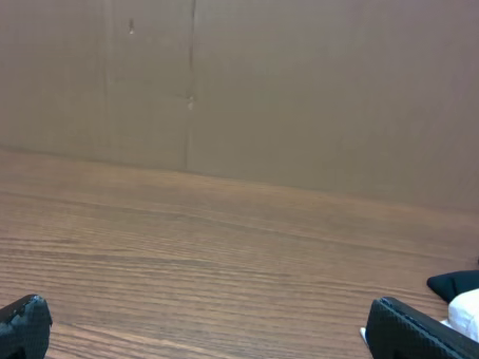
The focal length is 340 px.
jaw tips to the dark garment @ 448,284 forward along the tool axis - 23.7 centimetres
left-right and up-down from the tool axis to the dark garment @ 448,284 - 27.3 centimetres to the right; 18.9 centimetres down
